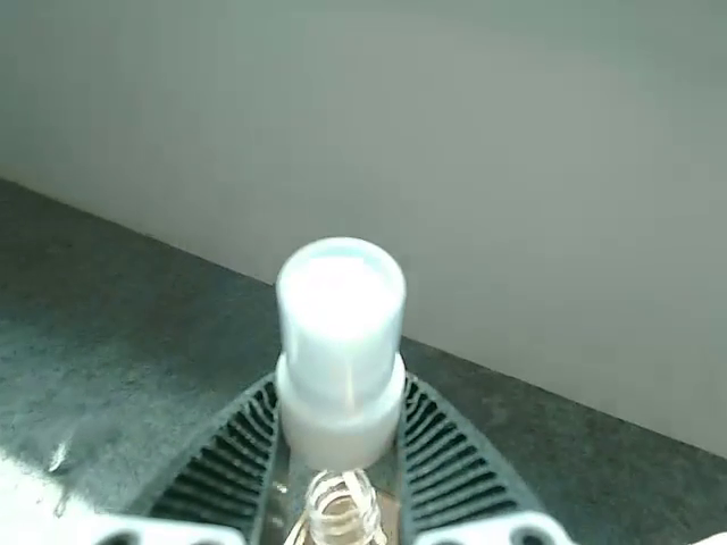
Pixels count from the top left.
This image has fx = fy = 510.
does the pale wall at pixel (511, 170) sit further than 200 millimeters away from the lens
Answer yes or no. yes
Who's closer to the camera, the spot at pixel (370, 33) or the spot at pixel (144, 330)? the spot at pixel (370, 33)
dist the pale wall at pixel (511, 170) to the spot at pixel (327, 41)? around 120 millimeters
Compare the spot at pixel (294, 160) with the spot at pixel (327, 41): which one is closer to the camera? the spot at pixel (327, 41)
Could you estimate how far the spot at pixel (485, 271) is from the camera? around 308 millimeters
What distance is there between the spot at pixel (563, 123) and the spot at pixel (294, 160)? around 163 millimeters
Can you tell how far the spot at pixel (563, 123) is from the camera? around 246 millimeters
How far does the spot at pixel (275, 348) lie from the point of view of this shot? around 335 millimeters
